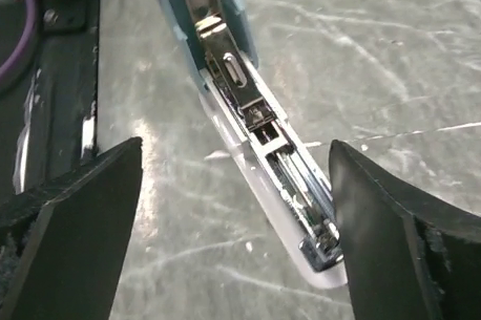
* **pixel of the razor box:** not visible
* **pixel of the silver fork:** silver fork not found
* **pale blue plastic stapler in frame:** yes
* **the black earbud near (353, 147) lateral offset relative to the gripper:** not in frame
